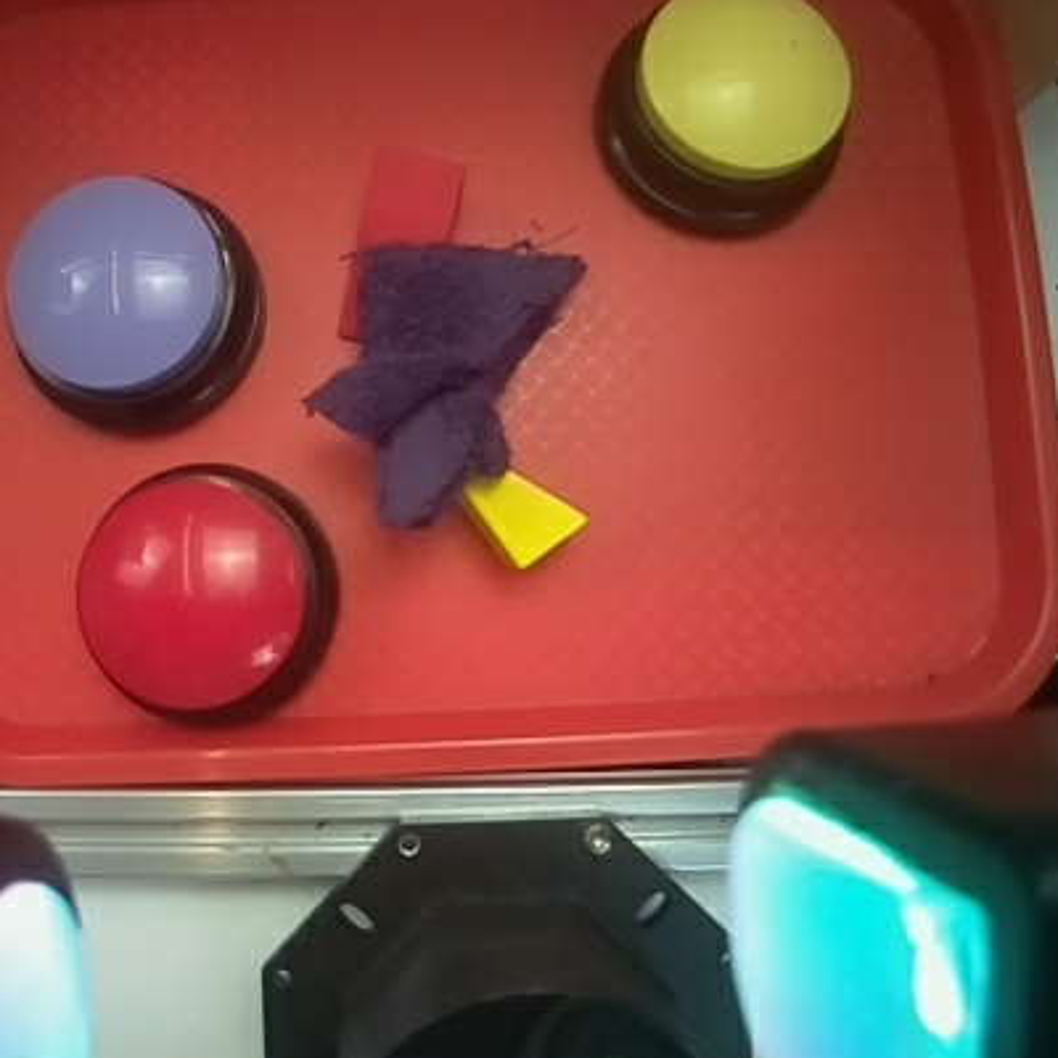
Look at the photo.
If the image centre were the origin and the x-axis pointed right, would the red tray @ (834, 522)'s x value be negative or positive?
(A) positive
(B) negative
(A)
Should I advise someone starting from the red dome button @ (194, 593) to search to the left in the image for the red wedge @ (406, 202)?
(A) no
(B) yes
(A)
